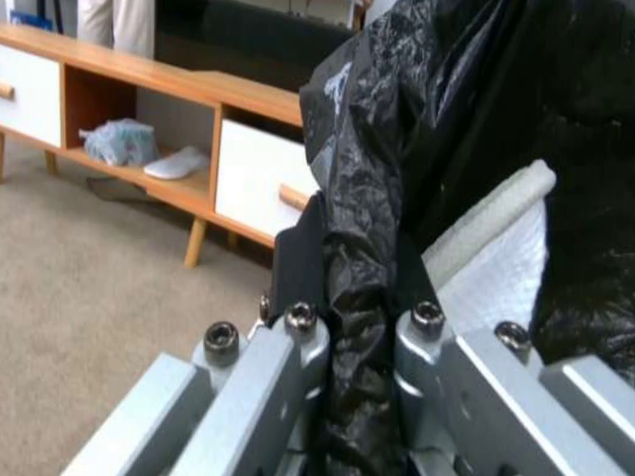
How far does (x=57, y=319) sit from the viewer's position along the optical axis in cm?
81.5

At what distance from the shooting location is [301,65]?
1187 mm

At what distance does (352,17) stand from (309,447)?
2335 millimetres

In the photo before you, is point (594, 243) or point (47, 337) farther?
point (47, 337)

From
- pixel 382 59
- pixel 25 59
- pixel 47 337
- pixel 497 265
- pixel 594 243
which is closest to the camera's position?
pixel 382 59

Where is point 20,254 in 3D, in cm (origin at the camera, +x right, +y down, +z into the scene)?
(-75.4, 3.2, 96.3)

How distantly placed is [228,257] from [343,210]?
1128mm

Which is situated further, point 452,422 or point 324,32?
point 324,32

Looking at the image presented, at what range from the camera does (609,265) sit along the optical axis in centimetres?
19.2

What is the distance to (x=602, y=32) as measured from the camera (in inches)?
6.50

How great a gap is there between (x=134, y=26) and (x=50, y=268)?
1.00 meters

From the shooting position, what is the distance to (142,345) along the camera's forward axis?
2.674ft

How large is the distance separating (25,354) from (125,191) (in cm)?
76.1

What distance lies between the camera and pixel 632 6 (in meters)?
0.16

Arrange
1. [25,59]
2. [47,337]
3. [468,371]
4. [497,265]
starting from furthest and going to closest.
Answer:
[25,59], [47,337], [497,265], [468,371]

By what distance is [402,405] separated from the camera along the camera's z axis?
0.09 metres

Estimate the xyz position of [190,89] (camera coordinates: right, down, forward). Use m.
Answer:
(-0.314, -0.275, 0.953)

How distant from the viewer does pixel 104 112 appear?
3.895 feet

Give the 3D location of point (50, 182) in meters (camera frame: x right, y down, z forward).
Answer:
(-0.933, -0.145, 1.326)

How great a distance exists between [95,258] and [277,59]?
0.68 metres

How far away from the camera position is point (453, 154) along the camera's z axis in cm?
15.9

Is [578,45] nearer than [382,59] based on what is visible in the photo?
No

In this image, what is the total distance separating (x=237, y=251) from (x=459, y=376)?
3.900ft
